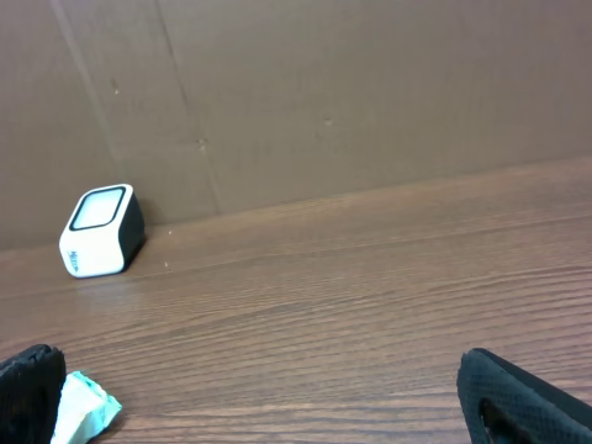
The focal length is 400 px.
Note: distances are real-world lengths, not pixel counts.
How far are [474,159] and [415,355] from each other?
0.387 m

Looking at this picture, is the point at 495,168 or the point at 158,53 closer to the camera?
the point at 158,53

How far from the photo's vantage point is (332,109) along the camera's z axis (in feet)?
1.909

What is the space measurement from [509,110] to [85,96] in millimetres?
617

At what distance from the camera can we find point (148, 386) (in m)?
0.344

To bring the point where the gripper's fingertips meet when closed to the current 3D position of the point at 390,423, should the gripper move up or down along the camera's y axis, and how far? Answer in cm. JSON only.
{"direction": "down", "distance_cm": 10.4}

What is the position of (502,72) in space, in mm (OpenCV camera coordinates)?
(278, -203, 556)

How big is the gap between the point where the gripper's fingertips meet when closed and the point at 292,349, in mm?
272

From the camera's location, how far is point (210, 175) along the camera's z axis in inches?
24.83

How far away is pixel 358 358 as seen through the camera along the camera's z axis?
33.4 centimetres

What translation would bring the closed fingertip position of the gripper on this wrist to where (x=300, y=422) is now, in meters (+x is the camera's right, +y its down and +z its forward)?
(0.009, 0.110, 0.195)

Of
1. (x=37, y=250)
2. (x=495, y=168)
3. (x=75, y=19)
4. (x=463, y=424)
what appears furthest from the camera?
(x=37, y=250)

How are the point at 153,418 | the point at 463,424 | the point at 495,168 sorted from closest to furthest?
the point at 463,424, the point at 153,418, the point at 495,168

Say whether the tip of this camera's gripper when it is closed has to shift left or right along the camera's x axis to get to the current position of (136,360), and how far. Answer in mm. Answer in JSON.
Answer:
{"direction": "left", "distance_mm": 148}

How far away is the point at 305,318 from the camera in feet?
1.277

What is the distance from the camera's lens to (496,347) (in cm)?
32.0

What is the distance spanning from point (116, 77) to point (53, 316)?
344 mm

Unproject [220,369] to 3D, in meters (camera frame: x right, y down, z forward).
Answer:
(-0.067, 0.130, 0.348)

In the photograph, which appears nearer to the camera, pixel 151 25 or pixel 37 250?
pixel 151 25

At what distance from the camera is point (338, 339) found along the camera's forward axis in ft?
1.169

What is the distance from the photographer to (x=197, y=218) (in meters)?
0.662

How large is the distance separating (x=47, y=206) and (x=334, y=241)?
508 mm

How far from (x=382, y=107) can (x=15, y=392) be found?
1.873 feet

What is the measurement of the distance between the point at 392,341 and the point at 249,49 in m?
0.421

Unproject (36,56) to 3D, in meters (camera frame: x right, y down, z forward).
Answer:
(-0.379, -0.242, 0.554)

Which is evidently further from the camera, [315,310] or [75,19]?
[75,19]

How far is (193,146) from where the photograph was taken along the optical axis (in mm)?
610
